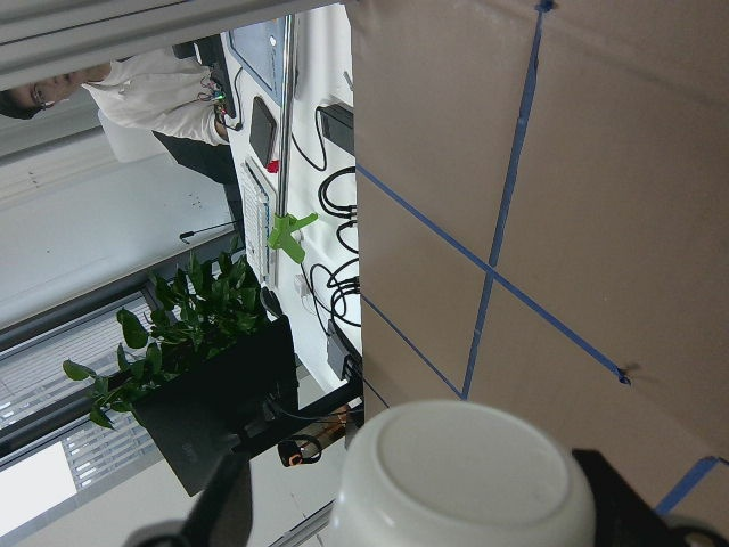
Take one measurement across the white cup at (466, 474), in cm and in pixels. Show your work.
Physical size ≈ 5.1 cm
Edge pixels: (343, 474), (582, 474)
Size in pixels = 582 − 343 = 239 px
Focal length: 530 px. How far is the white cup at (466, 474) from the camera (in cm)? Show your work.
Distance = focal length × physical size / size in pixels = 530 × 5.1 / 239 = 11.3 cm
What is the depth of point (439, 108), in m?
0.495
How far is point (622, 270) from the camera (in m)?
0.401
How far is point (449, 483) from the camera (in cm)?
10.9
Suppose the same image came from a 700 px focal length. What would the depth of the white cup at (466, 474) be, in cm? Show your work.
Distance = focal length × physical size / size in pixels = 700 × 5.1 / 239 = 14.9 cm
